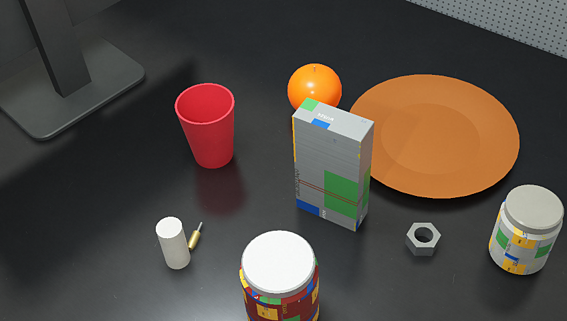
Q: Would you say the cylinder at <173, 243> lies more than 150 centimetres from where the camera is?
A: no
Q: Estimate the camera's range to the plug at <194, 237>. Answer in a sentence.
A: The camera is separated from the plug at <194, 237> by 89 centimetres.
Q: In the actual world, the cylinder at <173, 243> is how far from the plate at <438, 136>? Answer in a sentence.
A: The direct distance between the cylinder at <173, 243> and the plate at <438, 136> works out to 43 centimetres.
